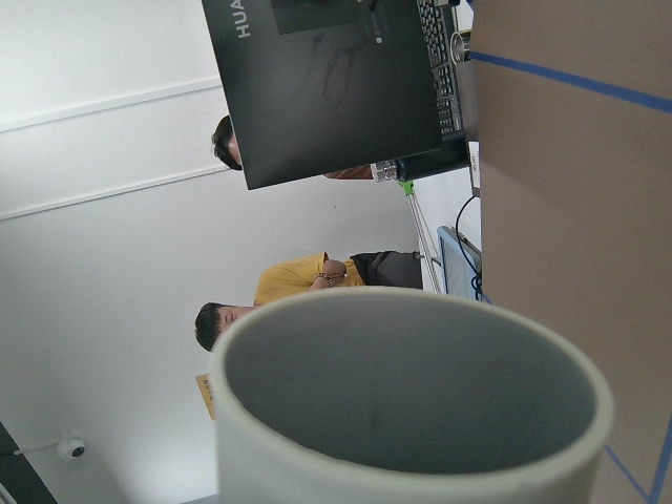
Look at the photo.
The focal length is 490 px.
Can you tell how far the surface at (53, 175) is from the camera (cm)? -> About 246.1 cm.
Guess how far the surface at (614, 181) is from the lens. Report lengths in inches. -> About 17.6 in.
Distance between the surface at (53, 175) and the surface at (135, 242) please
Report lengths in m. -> About 0.518 m.
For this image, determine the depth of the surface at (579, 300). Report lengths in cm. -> About 55.5 cm.
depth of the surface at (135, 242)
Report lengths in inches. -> About 105.5 in.
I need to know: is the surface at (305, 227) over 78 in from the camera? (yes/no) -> Yes.
